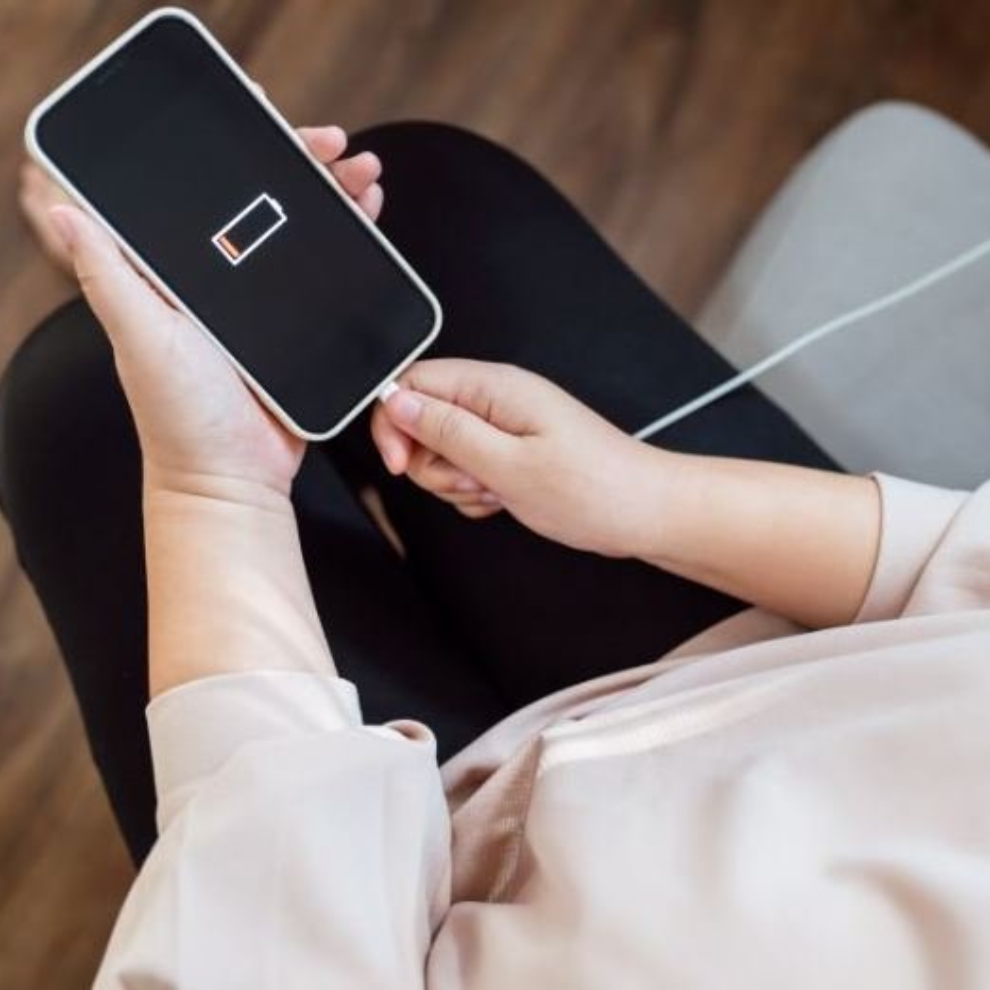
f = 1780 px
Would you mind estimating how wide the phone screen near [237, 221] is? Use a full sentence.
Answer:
The span of the phone screen near [237, 221] from edge to edge is 0.06m.
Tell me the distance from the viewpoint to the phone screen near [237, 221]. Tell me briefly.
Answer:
The scene depth at the phone screen near [237, 221] is 0.61m.
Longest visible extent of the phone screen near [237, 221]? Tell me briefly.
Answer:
Tip to tip, the phone screen near [237, 221] measures about 0.14m.
